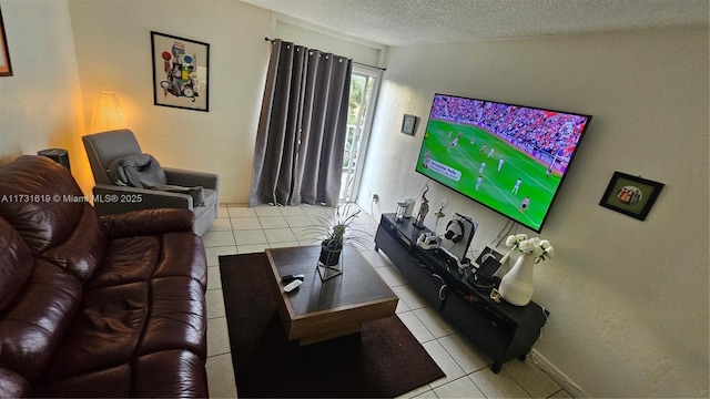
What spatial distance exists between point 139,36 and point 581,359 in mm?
4380

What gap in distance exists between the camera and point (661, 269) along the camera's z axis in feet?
5.03

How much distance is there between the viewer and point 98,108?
2.61 metres

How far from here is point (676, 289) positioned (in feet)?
4.89

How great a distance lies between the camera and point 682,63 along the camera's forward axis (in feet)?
4.83

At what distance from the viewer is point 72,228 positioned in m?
1.59

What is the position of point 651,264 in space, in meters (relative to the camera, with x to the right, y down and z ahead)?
(1.61, 0.35, 1.57)

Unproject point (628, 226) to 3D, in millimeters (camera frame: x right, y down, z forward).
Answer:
(1555, 155, 1646)

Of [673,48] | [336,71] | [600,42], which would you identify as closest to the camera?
[673,48]

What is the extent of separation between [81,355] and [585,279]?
2.59 metres

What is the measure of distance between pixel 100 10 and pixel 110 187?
1.65 m

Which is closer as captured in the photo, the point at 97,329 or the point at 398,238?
the point at 97,329

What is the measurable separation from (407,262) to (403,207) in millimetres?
592

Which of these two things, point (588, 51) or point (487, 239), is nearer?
point (588, 51)

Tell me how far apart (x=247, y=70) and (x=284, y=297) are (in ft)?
8.67

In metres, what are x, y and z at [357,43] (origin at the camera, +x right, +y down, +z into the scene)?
(0.03, -1.95, 3.61)

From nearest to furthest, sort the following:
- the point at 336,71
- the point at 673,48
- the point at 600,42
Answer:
the point at 673,48, the point at 600,42, the point at 336,71

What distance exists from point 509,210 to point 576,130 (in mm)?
668

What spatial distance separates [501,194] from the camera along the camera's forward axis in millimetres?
2221

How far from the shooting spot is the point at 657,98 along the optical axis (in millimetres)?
1556

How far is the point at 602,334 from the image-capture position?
5.71ft

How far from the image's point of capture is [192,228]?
205 centimetres
